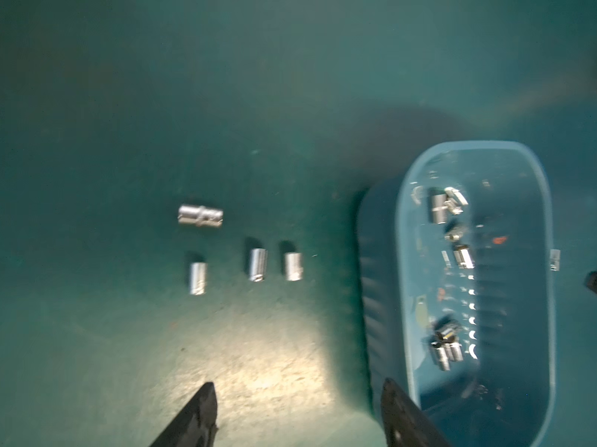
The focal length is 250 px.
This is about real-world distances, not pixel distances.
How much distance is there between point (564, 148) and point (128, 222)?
0.499m

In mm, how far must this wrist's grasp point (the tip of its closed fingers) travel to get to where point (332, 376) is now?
130

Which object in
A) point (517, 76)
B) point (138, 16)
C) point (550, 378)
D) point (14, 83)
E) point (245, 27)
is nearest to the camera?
point (14, 83)

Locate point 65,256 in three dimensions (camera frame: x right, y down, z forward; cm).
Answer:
(-13.0, 1.8, 14.0)

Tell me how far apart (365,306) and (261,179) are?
12.6cm

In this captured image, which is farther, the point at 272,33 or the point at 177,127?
the point at 272,33

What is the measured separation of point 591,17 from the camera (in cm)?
35.1

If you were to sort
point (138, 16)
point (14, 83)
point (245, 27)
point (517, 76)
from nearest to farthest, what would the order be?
point (14, 83) < point (138, 16) < point (245, 27) < point (517, 76)

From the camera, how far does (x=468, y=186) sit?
9.21 inches

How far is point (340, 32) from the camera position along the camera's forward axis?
8.08 inches

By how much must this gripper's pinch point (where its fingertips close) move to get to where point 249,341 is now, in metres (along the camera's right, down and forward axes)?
(-0.036, 0.026, 0.084)

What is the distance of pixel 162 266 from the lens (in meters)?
0.158

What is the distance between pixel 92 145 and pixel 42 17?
6.5 cm

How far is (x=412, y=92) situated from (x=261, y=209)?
17.6 centimetres

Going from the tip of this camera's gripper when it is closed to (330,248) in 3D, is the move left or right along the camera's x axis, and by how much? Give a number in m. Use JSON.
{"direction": "right", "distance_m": 0.025}

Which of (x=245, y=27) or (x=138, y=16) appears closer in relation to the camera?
(x=138, y=16)

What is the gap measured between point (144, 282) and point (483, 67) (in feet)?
1.204

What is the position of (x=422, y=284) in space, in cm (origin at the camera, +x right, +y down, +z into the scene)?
(11.9, 5.5, 23.6)

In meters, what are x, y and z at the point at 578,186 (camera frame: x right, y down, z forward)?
(0.392, -0.049, 0.349)

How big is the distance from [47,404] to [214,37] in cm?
22.8

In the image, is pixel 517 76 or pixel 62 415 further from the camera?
pixel 517 76

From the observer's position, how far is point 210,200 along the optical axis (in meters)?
0.168

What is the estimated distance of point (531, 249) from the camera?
8.40 inches

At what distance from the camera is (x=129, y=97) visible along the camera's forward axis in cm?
15.2

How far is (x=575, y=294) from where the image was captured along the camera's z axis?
35.1cm

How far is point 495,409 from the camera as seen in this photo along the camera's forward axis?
0.772 feet

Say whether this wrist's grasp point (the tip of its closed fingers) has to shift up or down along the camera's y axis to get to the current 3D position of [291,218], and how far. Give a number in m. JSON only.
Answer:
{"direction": "up", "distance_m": 0.056}
